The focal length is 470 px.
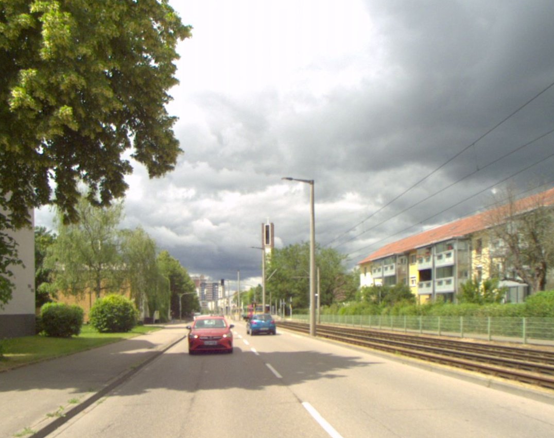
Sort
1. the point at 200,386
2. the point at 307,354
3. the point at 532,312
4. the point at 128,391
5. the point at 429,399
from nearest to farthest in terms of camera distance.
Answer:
the point at 429,399 → the point at 128,391 → the point at 200,386 → the point at 307,354 → the point at 532,312

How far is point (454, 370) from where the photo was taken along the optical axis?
13.4 m

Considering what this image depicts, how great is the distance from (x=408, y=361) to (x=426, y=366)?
1.32 metres

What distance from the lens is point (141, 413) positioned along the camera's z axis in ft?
24.0

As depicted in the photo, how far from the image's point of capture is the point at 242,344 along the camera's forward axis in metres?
23.1

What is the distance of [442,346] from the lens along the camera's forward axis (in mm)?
21123

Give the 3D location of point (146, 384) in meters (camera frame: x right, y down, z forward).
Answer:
(-3.12, 3.88, 10.36)

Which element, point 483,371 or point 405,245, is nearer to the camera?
point 483,371

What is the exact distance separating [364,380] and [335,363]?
11.9 ft

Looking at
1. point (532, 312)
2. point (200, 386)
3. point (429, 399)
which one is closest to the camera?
point (429, 399)

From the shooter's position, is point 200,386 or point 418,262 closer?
point 200,386

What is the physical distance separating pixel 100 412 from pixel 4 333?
571 inches

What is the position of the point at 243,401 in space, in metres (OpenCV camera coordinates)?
(-0.65, 3.44, 8.47)

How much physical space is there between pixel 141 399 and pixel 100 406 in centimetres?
90

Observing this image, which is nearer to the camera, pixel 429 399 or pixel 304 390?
pixel 429 399

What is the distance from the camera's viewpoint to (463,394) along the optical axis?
893cm

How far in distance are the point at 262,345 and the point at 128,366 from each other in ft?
33.5

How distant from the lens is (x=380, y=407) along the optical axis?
7.86m

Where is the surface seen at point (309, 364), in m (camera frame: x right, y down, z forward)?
(0.98, 4.54, 14.40)

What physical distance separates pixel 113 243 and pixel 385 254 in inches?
1500

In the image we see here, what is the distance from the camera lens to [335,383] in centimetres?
1052

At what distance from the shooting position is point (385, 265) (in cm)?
6230

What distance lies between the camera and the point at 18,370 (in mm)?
10909
